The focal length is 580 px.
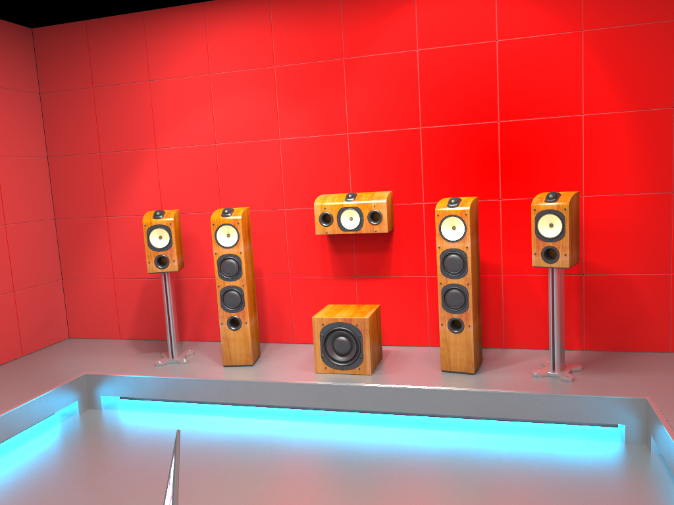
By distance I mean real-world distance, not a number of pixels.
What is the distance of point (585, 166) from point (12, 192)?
403 centimetres

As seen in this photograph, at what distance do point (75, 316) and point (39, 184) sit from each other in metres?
1.11

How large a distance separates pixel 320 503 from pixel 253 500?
318mm

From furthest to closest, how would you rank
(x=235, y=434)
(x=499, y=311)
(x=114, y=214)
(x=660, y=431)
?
(x=114, y=214), (x=499, y=311), (x=235, y=434), (x=660, y=431)

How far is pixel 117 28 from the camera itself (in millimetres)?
4366

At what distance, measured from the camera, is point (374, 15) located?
3.85m

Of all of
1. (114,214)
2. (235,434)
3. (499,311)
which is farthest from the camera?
(114,214)

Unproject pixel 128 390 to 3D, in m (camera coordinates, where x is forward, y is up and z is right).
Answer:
(3.84, -0.91, -1.38)

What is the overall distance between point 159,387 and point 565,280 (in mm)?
2707

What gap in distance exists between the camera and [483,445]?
3100 millimetres

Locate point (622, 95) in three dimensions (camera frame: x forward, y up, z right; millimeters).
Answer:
(3517, 946, 1719)

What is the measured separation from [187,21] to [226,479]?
3.13 meters

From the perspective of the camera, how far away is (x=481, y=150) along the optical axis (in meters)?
3.78

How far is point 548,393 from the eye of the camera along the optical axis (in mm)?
3105

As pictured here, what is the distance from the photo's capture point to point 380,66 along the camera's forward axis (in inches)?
153

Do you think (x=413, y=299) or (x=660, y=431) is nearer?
(x=660, y=431)

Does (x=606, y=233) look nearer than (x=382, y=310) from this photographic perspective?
Yes

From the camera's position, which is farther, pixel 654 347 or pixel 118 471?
pixel 654 347

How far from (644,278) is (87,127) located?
413 centimetres

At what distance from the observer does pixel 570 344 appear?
3800mm

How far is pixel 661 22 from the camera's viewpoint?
3410 mm

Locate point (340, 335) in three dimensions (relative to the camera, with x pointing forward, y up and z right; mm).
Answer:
(3585, -507, 22)

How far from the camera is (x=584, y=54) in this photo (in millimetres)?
3541
